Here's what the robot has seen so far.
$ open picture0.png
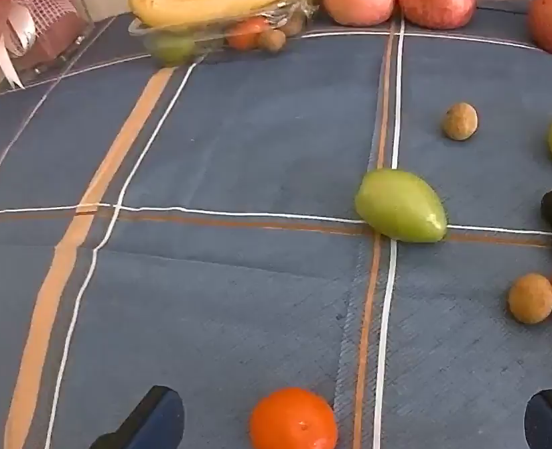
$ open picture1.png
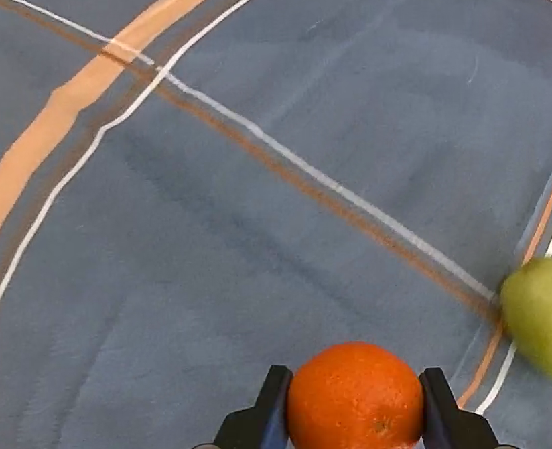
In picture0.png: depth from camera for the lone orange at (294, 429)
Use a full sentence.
The lone orange at (294, 429) is at a depth of 15.5 centimeters.
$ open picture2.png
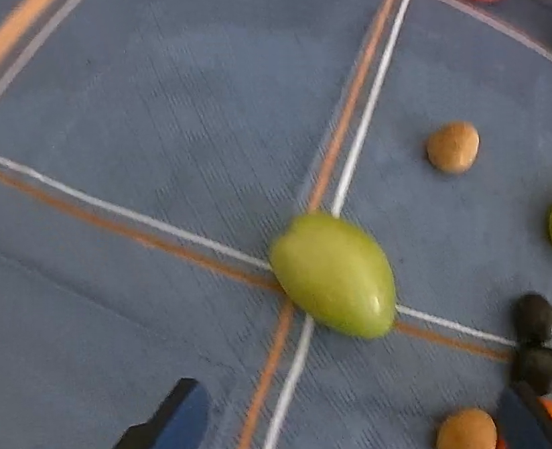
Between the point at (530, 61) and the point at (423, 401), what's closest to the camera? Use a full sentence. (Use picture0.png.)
Weighing the point at (530, 61) against the point at (423, 401) for camera distance, the nearer is the point at (423, 401).
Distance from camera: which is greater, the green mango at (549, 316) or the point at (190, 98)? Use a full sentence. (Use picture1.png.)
Comparing the green mango at (549, 316) with the point at (190, 98), the object at greater depth is the point at (190, 98).
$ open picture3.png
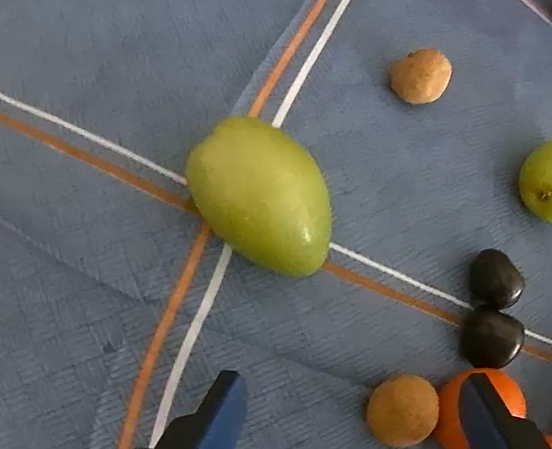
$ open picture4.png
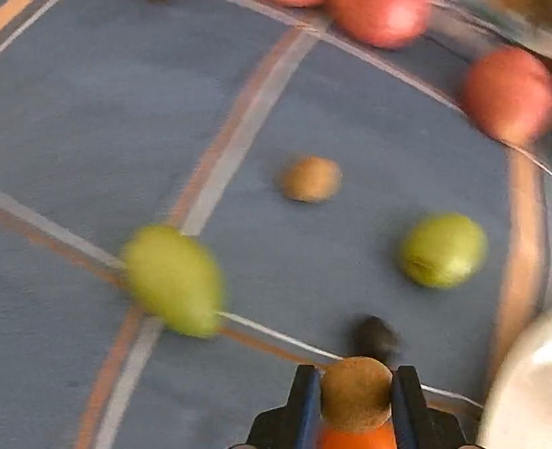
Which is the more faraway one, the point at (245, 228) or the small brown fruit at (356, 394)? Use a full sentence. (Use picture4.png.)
Of the point at (245, 228) and the small brown fruit at (356, 394), the camera is farther from the point at (245, 228).
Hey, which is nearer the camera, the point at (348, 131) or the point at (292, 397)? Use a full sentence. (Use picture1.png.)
From the camera's viewpoint, the closer of the point at (348, 131) and the point at (292, 397) is the point at (292, 397).
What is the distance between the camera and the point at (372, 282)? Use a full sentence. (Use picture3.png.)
The photo places the point at (372, 282) at a depth of 14.5 centimeters.
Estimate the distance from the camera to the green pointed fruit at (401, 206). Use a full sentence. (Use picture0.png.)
The estimated depth of the green pointed fruit at (401, 206) from the camera is 20.6 centimeters.
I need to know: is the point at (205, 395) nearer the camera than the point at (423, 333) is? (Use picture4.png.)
Yes.
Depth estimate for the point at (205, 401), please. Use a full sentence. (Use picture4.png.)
The camera sees the point at (205, 401) at a depth of 17.1 centimeters.
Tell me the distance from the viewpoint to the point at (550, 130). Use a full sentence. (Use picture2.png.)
The scene depth at the point at (550, 130) is 20.6 centimeters.
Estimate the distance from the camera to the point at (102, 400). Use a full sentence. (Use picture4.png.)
The estimated depth of the point at (102, 400) from the camera is 16.0 centimeters.
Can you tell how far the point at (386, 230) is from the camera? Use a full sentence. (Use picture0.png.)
The point at (386, 230) sits 21.3 centimeters from the camera.
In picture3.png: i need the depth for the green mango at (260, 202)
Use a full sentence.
The distance from the camera to the green mango at (260, 202) is 11.3 centimeters.
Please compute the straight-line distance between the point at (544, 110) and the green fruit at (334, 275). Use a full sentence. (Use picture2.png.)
The 3D distance between the point at (544, 110) and the green fruit at (334, 275) comes to 18.8 centimeters.
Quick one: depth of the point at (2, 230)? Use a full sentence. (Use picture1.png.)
The range from the camera to the point at (2, 230) is 16.0 centimeters.
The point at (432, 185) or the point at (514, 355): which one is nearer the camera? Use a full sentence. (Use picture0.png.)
Between the point at (514, 355) and the point at (432, 185), the nearer to the camera turns out to be the point at (514, 355).
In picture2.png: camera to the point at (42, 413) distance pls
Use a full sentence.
Looking through the camera, the point at (42, 413) is about 13.4 centimeters away.
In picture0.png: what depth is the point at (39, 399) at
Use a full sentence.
The scene depth at the point at (39, 399) is 21.7 centimeters.
